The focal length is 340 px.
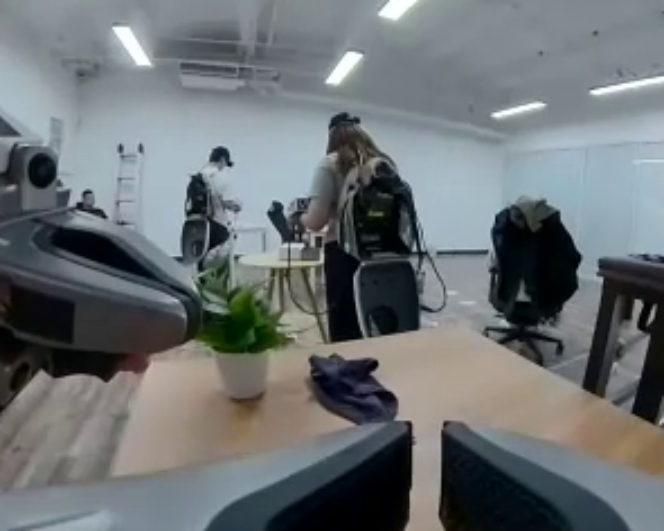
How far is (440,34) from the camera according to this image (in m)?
3.763

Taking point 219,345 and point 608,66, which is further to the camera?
point 608,66

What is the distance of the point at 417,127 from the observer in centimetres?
530.7

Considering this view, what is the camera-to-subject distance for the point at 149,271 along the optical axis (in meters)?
0.156

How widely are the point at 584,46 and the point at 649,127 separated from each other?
1.414m

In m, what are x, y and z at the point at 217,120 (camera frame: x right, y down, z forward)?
(-1.837, -2.191, 5.132)

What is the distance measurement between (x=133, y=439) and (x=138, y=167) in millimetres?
5565

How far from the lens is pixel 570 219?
164.09 inches

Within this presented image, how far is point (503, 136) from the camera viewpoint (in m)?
5.355

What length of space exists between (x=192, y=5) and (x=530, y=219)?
433.4cm

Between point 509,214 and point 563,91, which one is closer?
point 509,214

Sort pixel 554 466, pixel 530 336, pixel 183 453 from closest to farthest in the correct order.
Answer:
1. pixel 554 466
2. pixel 183 453
3. pixel 530 336

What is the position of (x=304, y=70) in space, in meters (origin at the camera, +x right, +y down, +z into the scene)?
(-0.516, -2.873, 4.777)

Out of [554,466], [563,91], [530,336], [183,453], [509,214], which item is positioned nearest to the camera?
[554,466]

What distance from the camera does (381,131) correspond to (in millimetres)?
5291

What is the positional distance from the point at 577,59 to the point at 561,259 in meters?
3.888

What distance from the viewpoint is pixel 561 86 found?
4.124m

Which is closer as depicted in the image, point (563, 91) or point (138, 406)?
point (138, 406)

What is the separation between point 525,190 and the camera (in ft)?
16.040

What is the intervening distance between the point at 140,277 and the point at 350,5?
4.464 metres

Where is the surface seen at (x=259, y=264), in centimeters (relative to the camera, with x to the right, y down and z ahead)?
(-42.1, -0.6, 203.4)

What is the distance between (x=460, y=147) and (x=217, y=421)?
5881 millimetres

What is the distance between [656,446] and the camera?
1.039 feet
